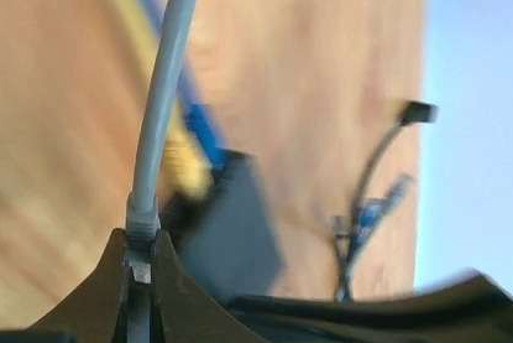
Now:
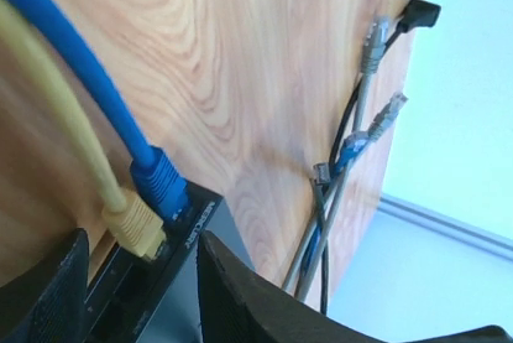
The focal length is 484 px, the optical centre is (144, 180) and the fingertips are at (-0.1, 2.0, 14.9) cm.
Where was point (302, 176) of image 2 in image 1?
[323, 240]
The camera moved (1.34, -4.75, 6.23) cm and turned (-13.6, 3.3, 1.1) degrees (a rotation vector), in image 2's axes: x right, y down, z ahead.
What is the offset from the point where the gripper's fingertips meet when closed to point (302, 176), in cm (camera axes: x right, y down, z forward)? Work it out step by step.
Same point in image 1: (323, 240)
Lens distortion: small
Corrected for the turn = (323, 240) rotated by (13.6, -3.3, -1.1) degrees = (292, 121)
Parallax in y = 121 - 176 = -55 px
Pixels from centre = 121 - 180 = -59 px
Depth = (focal length * move down - pixels from centre * move ahead) / parallax = (484 * (-4.75) - (-59) * 6.23) / (-55) = (-2299 - (-367.57)) / (-55) = -1931.43 / (-55) = 35.1 cm
Right of the camera = (x - centre x) * depth / focal length = (302 - 144) * 35.1 / 484 = 11.5 cm
Down from the camera = (y - centre y) * depth / focal length = (176 - 180) * 35.1 / 484 = -0.3 cm
From the fingertips = (right, down, depth) - fingertips = (11.5, -0.3, 35.1) - (-0.1, 2.0, 14.9) = (11.6, -2.3, 20.2) cm
Would the fingertips close on that exact spot? no
